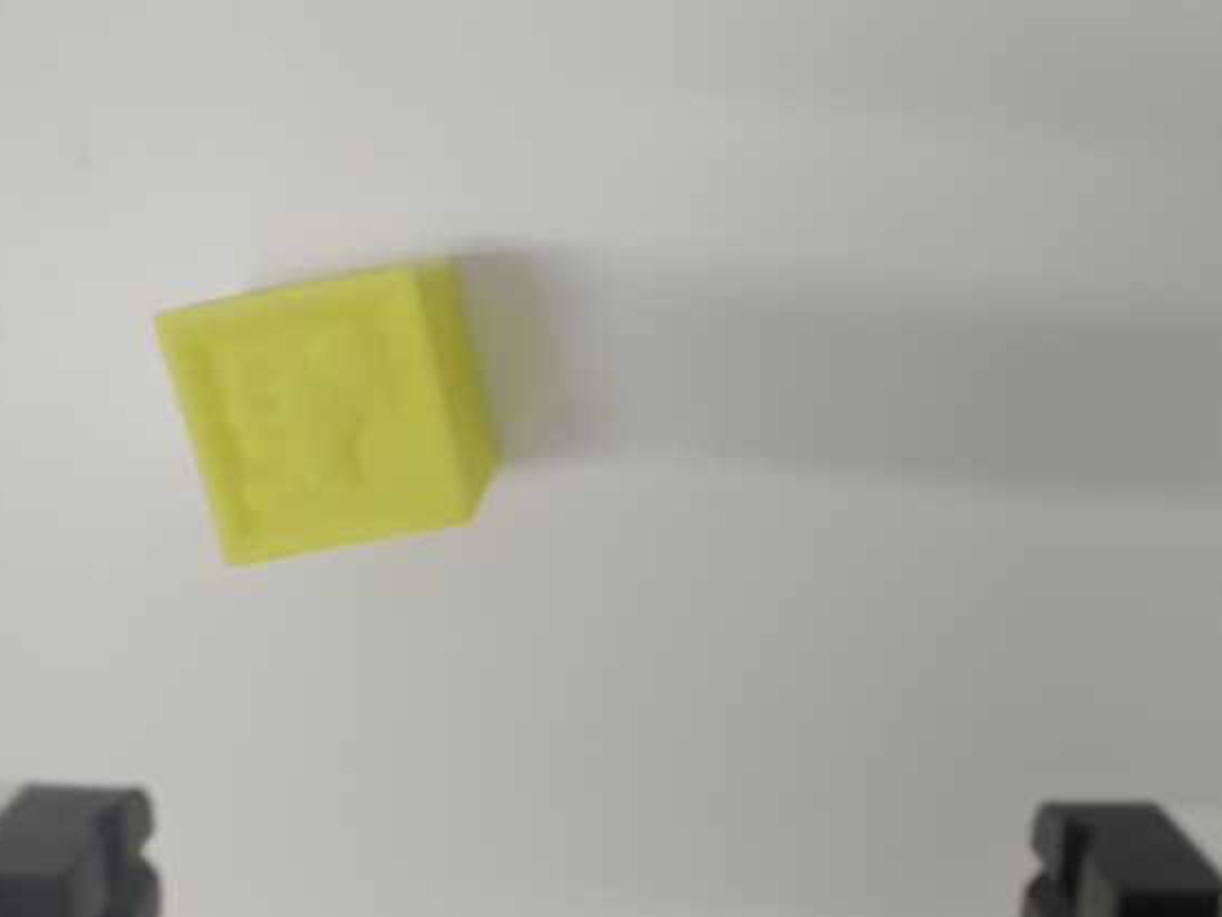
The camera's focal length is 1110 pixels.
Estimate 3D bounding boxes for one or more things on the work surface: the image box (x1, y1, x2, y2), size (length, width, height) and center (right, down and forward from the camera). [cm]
yellow cube: [156, 259, 495, 563], [5.7, 5.4, 5.2], [-5.9, -1.3, 25.6] cm

